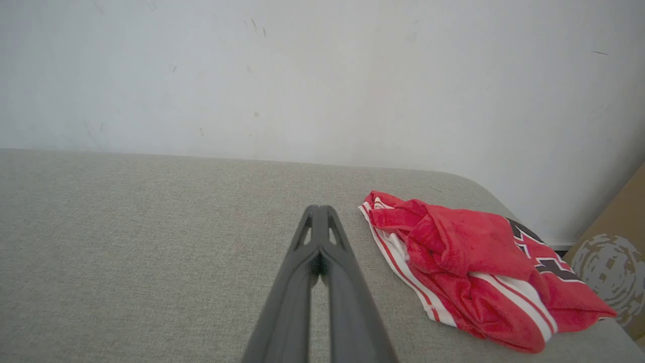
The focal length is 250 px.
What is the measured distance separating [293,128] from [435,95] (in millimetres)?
303

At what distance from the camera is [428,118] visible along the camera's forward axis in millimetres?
528

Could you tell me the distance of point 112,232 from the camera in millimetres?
249

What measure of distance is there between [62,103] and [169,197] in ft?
1.509

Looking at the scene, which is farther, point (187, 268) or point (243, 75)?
point (243, 75)

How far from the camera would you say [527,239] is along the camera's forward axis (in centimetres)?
27.7

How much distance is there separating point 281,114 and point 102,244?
375mm

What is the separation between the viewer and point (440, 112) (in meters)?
0.521

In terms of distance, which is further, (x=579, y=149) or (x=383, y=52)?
(x=579, y=149)

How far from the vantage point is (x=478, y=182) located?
607 millimetres

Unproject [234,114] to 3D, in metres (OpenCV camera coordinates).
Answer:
(-0.181, -0.142, 0.524)

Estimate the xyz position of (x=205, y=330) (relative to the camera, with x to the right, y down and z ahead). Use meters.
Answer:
(-0.084, 0.110, 0.181)

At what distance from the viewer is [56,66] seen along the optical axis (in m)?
0.474

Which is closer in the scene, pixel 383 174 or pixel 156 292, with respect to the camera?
pixel 156 292

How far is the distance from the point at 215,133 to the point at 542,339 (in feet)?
1.912

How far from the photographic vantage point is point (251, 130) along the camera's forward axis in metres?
0.544

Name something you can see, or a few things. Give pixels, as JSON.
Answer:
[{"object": "cardboard box", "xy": [615, 251]}]

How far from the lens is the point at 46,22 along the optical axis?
433 millimetres
